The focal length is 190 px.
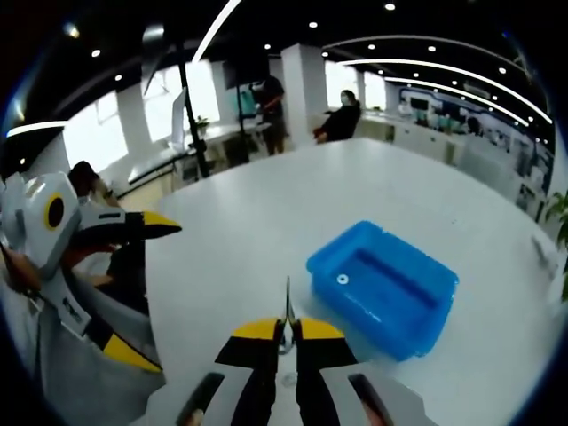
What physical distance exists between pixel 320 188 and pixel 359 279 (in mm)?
287

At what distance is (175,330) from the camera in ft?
0.639

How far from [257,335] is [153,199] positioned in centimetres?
336.6

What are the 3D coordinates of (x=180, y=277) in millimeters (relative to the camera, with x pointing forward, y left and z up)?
(273, 178, -87)

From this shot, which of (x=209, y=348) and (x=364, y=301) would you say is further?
(x=364, y=301)

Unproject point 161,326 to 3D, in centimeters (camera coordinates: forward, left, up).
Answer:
(19.7, 18.0, -14.4)

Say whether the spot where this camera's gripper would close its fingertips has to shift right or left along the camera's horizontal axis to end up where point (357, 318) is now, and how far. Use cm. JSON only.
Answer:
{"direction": "right", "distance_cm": 7.2}

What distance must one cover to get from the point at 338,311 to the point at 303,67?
13.953 feet

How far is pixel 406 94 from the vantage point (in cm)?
368.4

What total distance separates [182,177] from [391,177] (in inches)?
76.42

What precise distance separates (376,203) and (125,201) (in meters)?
4.270

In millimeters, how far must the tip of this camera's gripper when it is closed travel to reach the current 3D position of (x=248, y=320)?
116

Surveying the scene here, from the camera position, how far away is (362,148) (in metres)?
0.775

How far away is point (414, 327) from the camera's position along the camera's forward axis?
168mm

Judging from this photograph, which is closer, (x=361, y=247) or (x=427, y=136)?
(x=361, y=247)

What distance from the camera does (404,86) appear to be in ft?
11.668

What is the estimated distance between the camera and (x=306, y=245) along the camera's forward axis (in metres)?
0.313

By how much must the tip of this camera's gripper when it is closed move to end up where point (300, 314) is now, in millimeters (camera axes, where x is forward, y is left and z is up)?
(88, -13, -48)

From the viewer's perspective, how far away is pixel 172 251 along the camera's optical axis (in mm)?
326

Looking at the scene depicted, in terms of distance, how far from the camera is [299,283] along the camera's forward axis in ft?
0.829

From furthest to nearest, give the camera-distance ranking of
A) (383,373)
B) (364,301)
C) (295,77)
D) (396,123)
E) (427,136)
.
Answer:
(295,77) > (396,123) > (427,136) > (364,301) > (383,373)

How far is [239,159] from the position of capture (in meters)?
2.468

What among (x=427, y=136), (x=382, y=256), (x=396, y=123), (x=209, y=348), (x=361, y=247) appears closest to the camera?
(x=209, y=348)

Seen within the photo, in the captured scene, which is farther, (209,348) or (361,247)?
(361,247)

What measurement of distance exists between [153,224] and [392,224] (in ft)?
1.288

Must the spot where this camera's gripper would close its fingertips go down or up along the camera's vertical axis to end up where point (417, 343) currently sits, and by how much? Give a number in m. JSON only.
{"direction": "down", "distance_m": 0.049}

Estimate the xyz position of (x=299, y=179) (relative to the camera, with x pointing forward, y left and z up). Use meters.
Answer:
(0.526, -0.037, 0.132)
